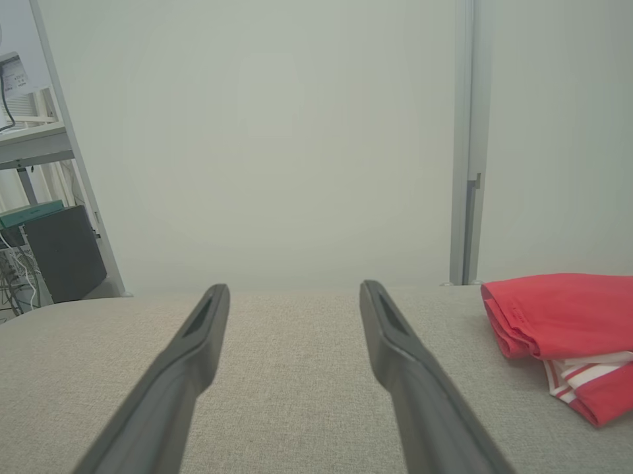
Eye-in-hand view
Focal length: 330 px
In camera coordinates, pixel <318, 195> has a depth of 82 cm.
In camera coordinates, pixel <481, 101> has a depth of 72 cm.
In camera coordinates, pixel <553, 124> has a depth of 72 cm.
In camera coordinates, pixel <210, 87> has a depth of 78 cm.
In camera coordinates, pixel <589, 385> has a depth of 27 cm.
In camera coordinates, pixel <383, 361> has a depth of 8 cm.
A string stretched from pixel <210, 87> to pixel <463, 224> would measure 68 cm.
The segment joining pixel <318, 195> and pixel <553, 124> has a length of 51 cm.
